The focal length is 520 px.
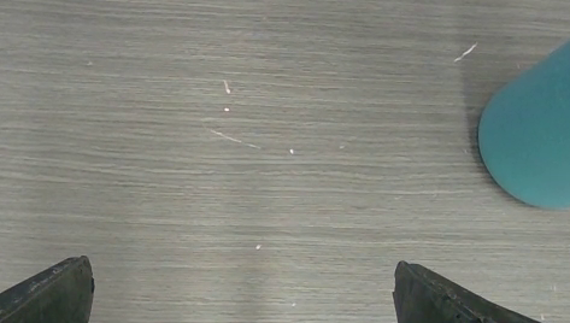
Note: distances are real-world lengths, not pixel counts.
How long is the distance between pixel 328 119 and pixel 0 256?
24.6 centimetres

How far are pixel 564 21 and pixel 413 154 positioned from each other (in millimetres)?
174

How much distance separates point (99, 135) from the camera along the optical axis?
361mm

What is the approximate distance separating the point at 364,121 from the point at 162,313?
199 millimetres

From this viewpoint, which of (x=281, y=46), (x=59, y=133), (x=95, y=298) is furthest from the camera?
(x=281, y=46)

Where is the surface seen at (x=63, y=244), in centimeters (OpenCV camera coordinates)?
(-14.9, 5.5, 33.7)

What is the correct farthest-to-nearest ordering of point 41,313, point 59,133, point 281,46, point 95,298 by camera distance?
point 281,46 > point 59,133 > point 95,298 > point 41,313

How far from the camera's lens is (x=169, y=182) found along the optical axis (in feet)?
1.175

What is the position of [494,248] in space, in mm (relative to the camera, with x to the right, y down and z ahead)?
(148, 63, 375)

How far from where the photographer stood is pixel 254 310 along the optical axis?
34.1cm

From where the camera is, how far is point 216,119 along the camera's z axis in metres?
0.376

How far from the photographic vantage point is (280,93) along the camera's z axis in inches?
15.27

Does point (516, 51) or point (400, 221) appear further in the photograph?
point (516, 51)

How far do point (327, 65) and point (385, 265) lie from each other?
15.3cm

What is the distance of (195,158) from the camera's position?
0.365m

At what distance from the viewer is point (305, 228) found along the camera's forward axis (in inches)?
14.22

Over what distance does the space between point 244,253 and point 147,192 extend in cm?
7.9

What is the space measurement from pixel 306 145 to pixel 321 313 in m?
0.119

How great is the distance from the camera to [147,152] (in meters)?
0.362

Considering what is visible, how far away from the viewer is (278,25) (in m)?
0.403

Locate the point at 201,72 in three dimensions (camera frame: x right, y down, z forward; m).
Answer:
(-0.062, -0.064, 0.385)

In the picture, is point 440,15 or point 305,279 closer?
point 305,279

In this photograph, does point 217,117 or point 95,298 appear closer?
point 95,298
